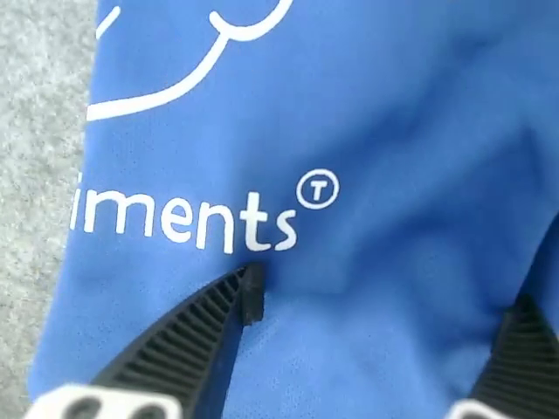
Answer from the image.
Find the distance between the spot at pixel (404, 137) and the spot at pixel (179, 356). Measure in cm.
8.5 cm.
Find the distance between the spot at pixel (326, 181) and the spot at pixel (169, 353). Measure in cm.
6.6 cm.
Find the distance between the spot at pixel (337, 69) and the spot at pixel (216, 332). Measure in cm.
8.0 cm.
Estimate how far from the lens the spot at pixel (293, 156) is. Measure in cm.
12.2 cm.
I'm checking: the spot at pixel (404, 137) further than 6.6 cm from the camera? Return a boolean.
True
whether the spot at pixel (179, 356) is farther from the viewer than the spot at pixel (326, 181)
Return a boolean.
False
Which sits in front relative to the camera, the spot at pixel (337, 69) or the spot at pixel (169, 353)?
The spot at pixel (169, 353).
